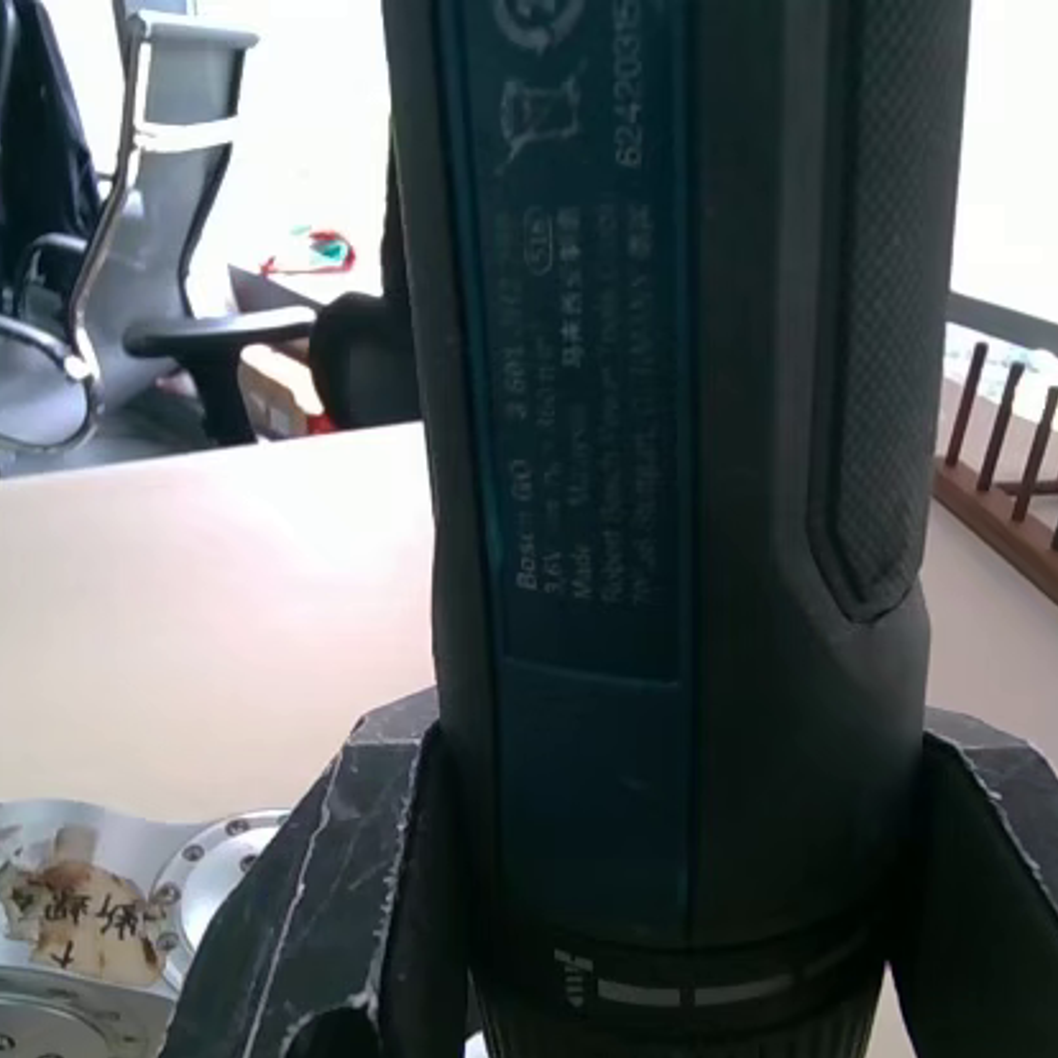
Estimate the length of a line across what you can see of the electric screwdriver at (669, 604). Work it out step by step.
True size ~ 3.4 cm
Endpoints: (435, 604), (921, 604)
Apparent size = 921 - 435 = 486 px
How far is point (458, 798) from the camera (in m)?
0.080
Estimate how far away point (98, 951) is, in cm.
20.2
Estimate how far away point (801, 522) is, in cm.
6.2
